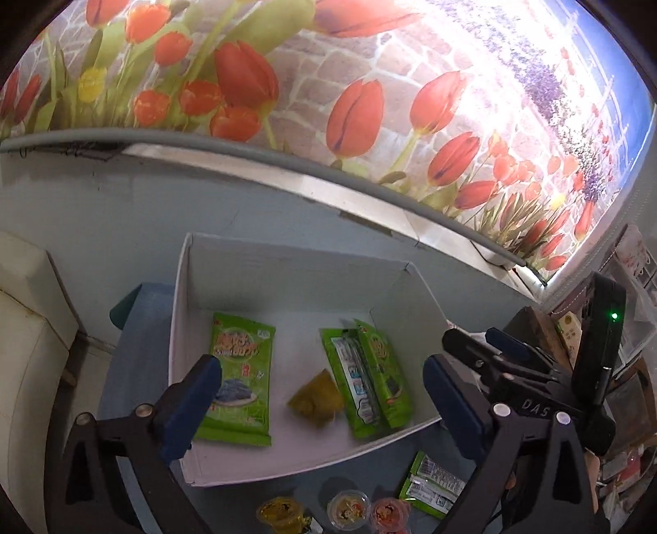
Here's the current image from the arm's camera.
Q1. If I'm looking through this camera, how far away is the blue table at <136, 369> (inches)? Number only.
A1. 8.1

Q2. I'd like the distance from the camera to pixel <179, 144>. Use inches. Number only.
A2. 8.4

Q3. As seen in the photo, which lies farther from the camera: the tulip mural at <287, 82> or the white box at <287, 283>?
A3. white box

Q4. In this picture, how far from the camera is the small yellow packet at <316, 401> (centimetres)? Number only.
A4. 25.0

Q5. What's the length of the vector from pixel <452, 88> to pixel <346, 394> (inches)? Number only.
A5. 15.3

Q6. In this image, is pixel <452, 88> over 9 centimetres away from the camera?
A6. yes

